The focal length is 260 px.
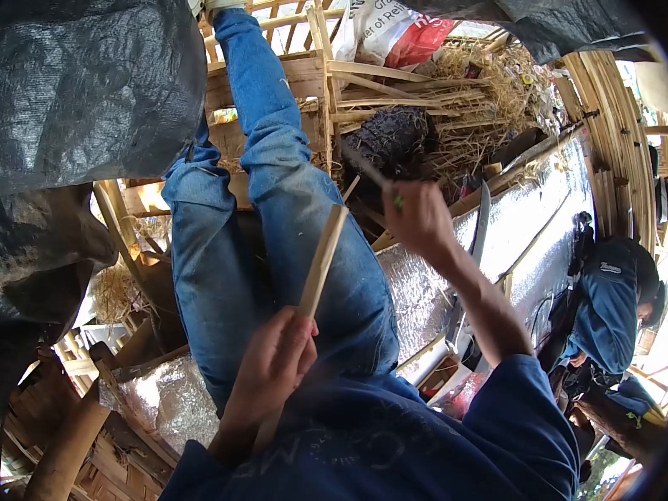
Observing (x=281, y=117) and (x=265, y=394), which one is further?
(x=281, y=117)

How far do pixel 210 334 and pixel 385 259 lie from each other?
333 mm

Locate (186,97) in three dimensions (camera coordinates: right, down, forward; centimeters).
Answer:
(-14.8, -15.8, 19.6)

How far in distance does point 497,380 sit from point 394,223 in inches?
9.48

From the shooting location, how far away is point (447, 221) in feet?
0.92

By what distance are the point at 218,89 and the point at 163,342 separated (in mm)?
663

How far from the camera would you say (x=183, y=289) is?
1.025 ft

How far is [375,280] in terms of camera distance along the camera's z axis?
385 mm

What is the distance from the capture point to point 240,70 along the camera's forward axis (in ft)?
1.19

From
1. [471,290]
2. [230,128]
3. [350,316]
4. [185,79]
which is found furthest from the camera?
[230,128]

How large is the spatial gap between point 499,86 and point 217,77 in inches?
55.76

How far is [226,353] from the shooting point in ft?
0.98

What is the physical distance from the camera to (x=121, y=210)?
47.0 centimetres

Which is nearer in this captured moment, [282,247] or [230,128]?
[282,247]

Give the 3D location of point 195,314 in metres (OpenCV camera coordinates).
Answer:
(-0.188, 0.089, 0.309)

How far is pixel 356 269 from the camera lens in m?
0.36

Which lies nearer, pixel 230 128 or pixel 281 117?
pixel 281 117

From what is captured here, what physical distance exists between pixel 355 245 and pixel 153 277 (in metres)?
0.50

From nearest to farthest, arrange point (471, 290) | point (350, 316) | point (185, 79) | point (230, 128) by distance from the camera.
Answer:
point (185, 79) < point (471, 290) < point (350, 316) < point (230, 128)

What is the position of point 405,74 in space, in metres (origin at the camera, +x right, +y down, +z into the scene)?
(0.298, -0.696, 0.821)

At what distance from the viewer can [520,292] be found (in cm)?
59.1

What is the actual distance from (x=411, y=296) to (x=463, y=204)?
0.797ft

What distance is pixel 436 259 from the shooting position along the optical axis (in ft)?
0.89
